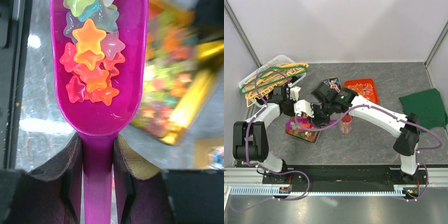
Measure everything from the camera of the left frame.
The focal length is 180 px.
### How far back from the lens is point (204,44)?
The depth is 29.1 cm.

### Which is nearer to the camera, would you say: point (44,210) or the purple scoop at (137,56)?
That's point (44,210).

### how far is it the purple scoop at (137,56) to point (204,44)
Approximately 22.6 cm.

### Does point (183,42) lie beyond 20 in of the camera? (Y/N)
N

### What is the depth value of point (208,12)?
It's roughly 19.9 cm from the lens.

